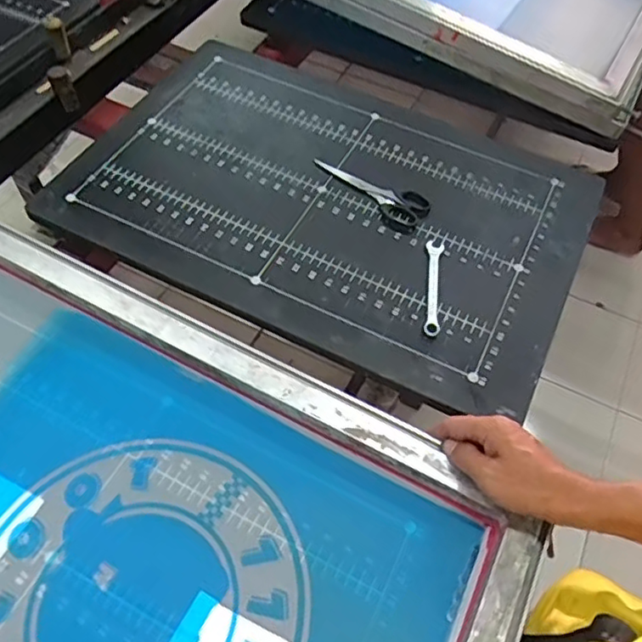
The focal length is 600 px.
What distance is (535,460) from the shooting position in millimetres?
466

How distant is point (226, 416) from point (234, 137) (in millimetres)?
408

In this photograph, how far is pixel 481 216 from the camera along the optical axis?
742 mm

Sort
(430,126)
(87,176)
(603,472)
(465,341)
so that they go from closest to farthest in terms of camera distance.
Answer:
1. (465,341)
2. (87,176)
3. (430,126)
4. (603,472)

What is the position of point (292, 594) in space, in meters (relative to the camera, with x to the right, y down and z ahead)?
(-0.023, 0.219, 0.483)

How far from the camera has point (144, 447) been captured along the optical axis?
54.6 cm

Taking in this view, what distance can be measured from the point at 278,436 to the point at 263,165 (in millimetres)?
369

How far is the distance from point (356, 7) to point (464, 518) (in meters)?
0.735

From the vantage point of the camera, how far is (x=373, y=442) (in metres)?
0.532

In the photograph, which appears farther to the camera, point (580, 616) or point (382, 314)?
point (382, 314)

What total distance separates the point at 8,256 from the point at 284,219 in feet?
0.988

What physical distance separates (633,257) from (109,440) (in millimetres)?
1771

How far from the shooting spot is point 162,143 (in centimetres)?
78.5

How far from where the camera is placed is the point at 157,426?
0.563m

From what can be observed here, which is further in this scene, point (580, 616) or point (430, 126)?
point (430, 126)

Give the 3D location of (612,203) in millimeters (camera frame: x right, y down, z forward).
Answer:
(869, -350, 1796)

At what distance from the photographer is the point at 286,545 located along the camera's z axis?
0.504 m

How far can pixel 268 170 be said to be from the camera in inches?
29.90

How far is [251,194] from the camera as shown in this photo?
2.447ft

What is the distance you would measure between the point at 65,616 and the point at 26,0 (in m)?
0.943

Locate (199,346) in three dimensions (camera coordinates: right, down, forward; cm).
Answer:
(-11.5, 2.4, 57.5)

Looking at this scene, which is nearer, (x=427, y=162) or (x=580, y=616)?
(x=580, y=616)

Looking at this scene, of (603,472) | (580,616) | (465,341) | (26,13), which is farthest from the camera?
(603,472)
